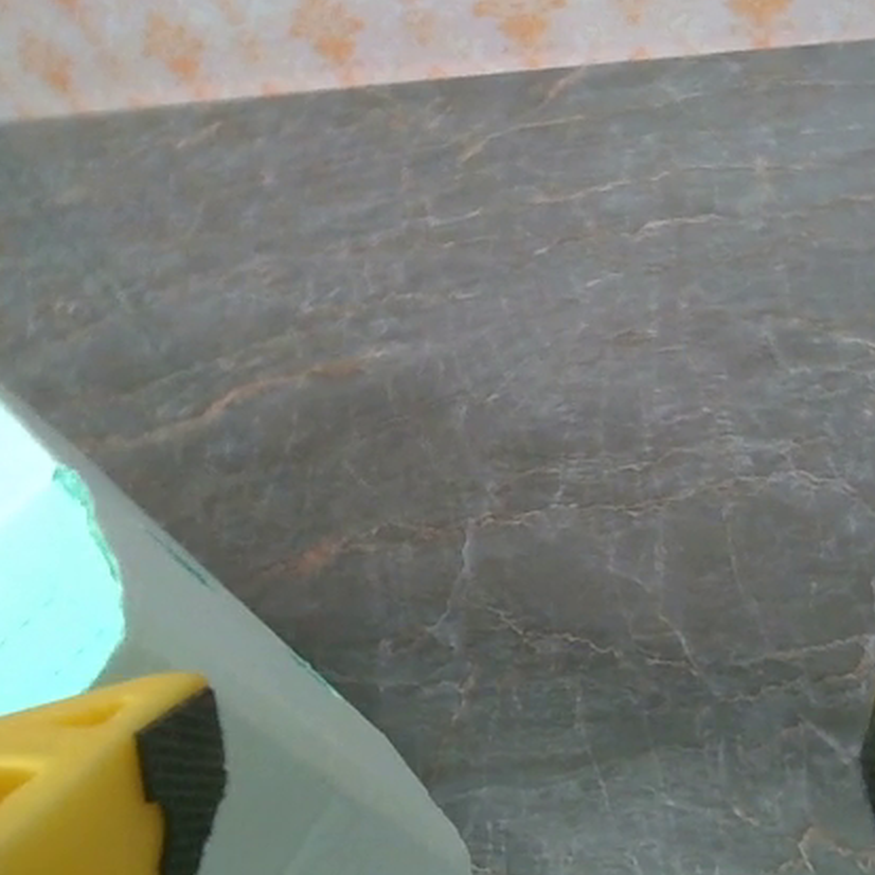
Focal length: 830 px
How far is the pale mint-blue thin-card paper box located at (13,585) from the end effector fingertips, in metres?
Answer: 0.094 m
